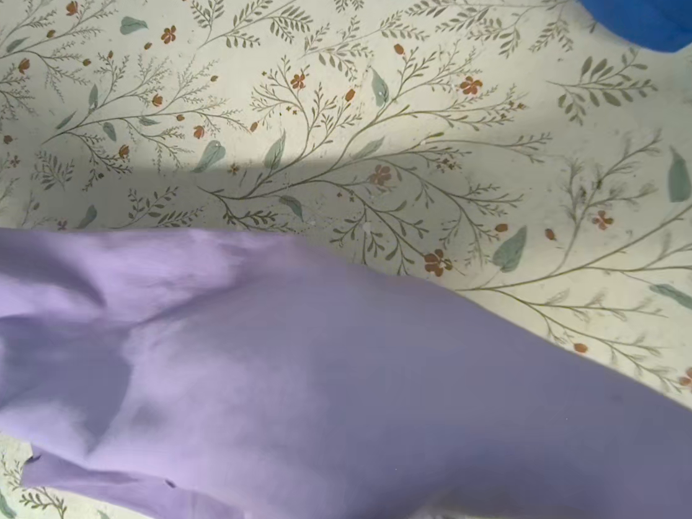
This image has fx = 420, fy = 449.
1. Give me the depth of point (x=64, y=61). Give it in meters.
0.412 meters
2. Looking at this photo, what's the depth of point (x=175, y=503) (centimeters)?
30.7 centimeters
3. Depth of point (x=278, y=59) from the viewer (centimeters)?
35.1 centimeters
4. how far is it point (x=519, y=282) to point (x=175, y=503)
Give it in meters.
0.286 meters
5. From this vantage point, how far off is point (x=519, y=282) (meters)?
0.282 meters
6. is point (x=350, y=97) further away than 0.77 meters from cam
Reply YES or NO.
NO
